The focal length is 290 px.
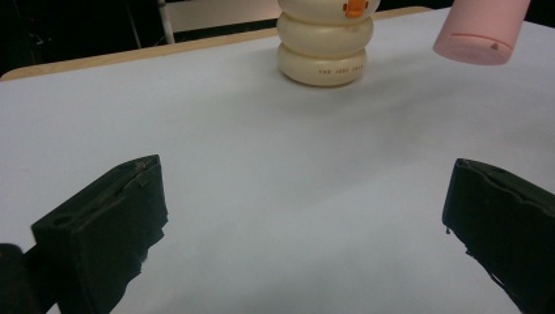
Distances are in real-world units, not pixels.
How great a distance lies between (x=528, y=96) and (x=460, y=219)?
1.044ft

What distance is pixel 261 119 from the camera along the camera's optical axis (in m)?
0.27

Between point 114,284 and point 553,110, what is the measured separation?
0.39m

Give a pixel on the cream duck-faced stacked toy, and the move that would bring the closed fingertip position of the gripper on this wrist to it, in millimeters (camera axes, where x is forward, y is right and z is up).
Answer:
(326, 41), offset (160, 38, 120)

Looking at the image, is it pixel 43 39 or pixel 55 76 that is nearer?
pixel 55 76

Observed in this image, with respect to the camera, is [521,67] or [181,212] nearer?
[181,212]

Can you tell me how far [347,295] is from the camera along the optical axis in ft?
0.48

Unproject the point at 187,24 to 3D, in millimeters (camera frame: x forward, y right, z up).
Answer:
(1603, -509, 755)

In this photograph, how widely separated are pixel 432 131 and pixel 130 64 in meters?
0.35

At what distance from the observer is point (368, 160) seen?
0.735ft

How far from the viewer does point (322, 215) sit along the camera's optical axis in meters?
0.18

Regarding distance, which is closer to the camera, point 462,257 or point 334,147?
point 462,257

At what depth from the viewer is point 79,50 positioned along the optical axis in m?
1.57

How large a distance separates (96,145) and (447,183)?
10.93 inches

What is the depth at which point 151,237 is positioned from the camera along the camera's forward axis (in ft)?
0.26

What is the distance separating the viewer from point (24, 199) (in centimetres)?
19.2

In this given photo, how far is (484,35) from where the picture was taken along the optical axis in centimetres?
15.0

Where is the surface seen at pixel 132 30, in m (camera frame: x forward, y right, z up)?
(1.428, -0.733, 0.641)
